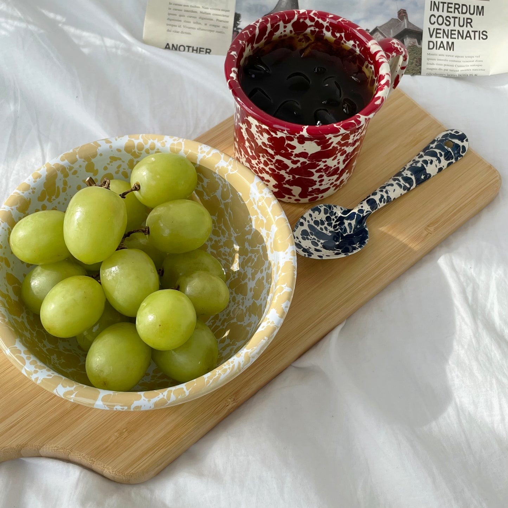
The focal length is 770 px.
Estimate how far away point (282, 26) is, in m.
0.39
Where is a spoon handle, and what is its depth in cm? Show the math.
Location: (417, 170)
Edges: (358, 214), (465, 135)
Span in pixels = sqrt((465 - 358)^2 + (214 - 135)^2) = 133 px
True span: about 7.3 cm
Depth = focal length * true span / span in pixels = 770 * 7.3 / 133 = 42.3 cm
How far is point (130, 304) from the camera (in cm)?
32.9
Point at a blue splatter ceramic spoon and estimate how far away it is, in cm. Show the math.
Location: (351, 223)
Edges: (299, 253), (467, 137)
Span in pixels = sqrt((467 - 299)^2 + (253 - 137)^2) = 204 px
True span: about 10.9 cm
Depth = focal length * true span / span in pixels = 770 * 10.9 / 204 = 41.1 cm
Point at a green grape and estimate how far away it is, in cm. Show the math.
Location: (94, 223)
Edges: (85, 262), (103, 187)
Span in pixels = sqrt((103 - 85)^2 + (262 - 187)^2) = 77 px
True span: about 3.2 cm
Depth = focal length * true span / span in pixels = 770 * 3.2 / 77 = 32.0 cm
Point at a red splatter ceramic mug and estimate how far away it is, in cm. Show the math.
Location: (301, 144)
Edges: (278, 197), (339, 16)
Span in pixels = sqrt((339 - 278)^2 + (197 - 16)^2) = 191 px
True span: about 9.7 cm
Depth = focal length * true span / span in pixels = 770 * 9.7 / 191 = 39.1 cm
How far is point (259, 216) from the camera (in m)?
0.36
